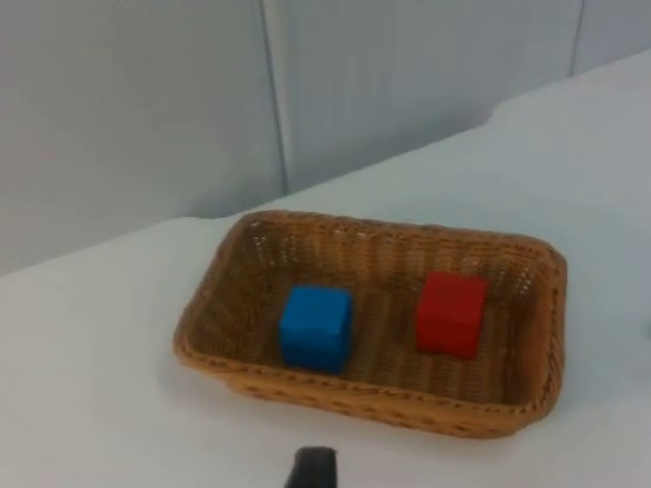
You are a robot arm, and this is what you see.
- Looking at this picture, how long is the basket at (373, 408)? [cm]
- I'd put the basket at (373, 408) at 29.4 cm.
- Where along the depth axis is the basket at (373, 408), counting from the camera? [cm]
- Around 56.3 cm.
